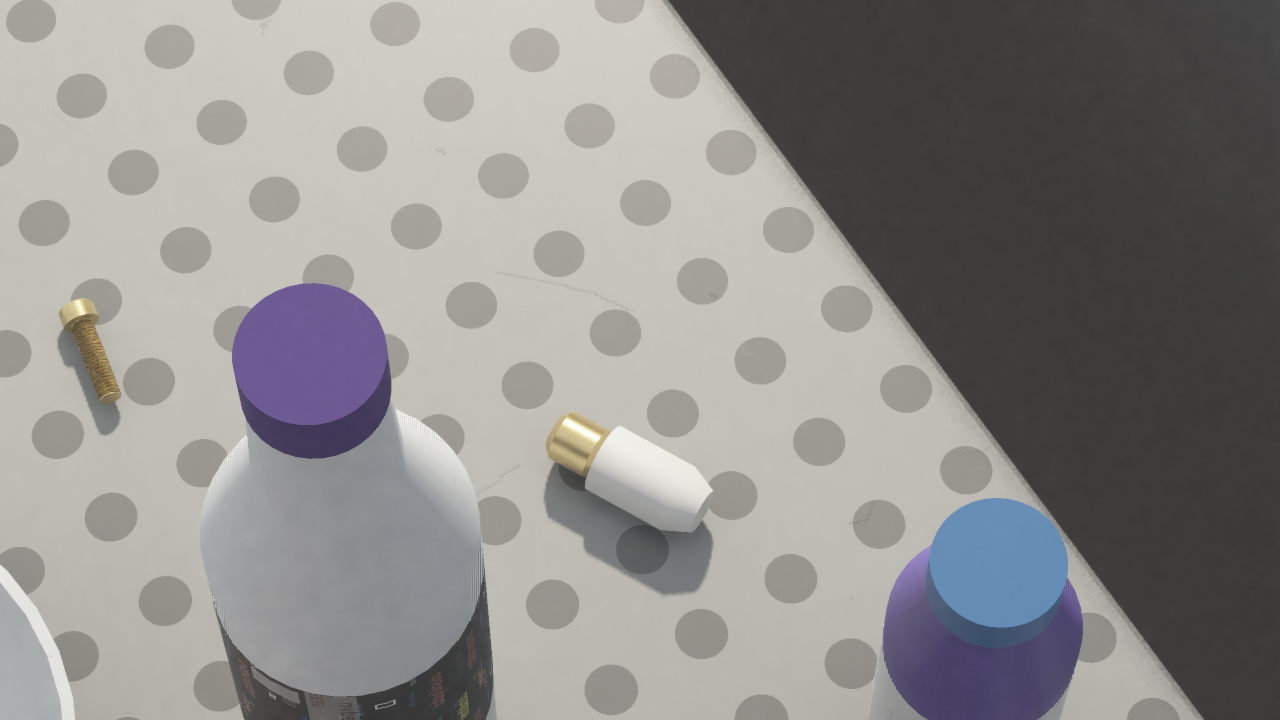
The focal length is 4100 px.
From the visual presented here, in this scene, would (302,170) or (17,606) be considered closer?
(17,606)

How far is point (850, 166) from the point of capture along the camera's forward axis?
54.88 inches

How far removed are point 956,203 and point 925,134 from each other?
0.026 meters

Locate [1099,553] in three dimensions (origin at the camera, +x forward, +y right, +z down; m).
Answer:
(1.377, 0.154, 0.065)

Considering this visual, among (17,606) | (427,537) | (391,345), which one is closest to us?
(427,537)

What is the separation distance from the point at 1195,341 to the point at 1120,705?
0.690 feet

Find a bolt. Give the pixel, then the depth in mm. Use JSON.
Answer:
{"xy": [90, 347], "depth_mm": 1037}

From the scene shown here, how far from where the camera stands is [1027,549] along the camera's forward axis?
887mm

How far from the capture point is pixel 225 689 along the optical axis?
100.8 centimetres

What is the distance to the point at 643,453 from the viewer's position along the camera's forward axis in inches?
39.94

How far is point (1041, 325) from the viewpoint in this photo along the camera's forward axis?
1306 mm

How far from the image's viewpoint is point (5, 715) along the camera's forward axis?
0.991 metres

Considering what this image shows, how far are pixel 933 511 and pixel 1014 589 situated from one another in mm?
144

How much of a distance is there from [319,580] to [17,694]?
16.9 centimetres

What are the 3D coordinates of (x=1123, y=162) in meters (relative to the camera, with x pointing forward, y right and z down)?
(1.167, 0.138, -0.056)

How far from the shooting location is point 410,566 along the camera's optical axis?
2.797ft

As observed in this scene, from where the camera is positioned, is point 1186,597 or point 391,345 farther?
point 1186,597

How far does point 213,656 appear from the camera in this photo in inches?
39.81
